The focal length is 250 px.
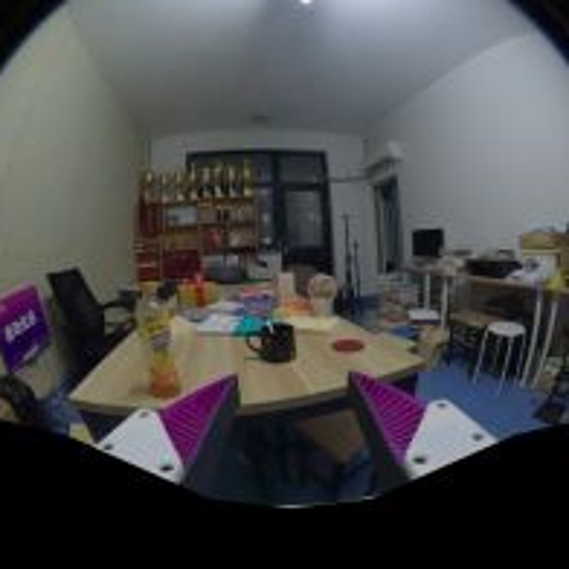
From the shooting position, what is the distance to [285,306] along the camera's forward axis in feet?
3.570

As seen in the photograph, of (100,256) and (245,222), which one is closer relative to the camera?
(100,256)

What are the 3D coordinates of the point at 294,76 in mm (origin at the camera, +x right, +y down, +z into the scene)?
(95, -2277, 2086)

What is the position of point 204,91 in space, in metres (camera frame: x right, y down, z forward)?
(-0.942, -2.212, 2.175)

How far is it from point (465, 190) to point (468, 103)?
0.934 metres

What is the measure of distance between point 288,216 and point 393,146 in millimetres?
1860

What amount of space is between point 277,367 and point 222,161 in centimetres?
360.4

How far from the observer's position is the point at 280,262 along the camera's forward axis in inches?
144.31

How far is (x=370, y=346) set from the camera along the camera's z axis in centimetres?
63.3

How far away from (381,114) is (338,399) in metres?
3.815

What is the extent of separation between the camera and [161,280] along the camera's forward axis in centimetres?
319.9

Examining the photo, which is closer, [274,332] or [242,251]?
[274,332]

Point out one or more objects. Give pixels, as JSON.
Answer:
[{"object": "cluttered table", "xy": [242, 375]}]

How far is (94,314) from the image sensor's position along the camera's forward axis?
4.551 feet

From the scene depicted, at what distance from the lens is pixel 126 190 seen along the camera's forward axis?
8.378 feet

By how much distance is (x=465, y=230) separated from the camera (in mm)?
1966

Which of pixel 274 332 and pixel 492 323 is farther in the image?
pixel 492 323

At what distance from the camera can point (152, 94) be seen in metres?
1.935
